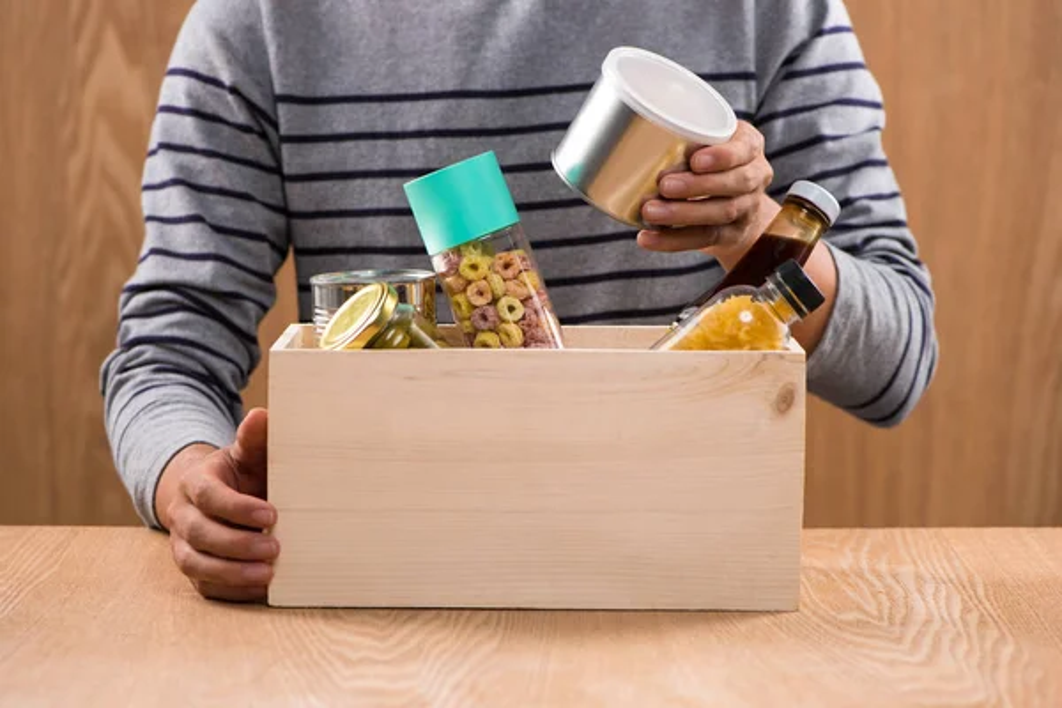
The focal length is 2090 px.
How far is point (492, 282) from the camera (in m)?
1.318
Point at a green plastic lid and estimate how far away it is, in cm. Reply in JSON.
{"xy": [461, 202], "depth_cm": 130.1}
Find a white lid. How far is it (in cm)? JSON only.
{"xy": [669, 96], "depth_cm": 134.1}
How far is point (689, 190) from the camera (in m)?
1.318
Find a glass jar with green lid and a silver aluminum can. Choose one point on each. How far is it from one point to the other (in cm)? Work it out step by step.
Glass jar with green lid: at (484, 255), depth ≈ 132.1 cm
Silver aluminum can: at (638, 131), depth ≈ 128.3 cm
Gap in the image plane ≈ 12.1 cm
Depth gap = 132.1 − 128.3 = 3.8 cm
Distance = √(gap in the image plane² + depth gap²) = √(12.1² + 3.8²) = 12.7 cm
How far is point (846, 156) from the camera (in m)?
1.712
